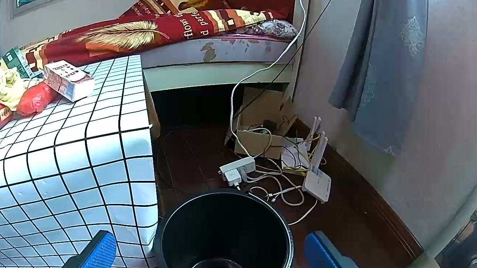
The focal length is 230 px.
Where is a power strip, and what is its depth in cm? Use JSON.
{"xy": [239, 169], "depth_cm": 81.0}
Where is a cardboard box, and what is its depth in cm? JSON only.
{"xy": [262, 120], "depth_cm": 107.6}
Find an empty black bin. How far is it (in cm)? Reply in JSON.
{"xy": [226, 252], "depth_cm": 55.4}
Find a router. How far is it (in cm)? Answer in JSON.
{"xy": [317, 178], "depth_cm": 78.7}
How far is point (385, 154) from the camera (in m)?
0.629
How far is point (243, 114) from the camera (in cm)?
106.1
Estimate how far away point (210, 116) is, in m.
1.215
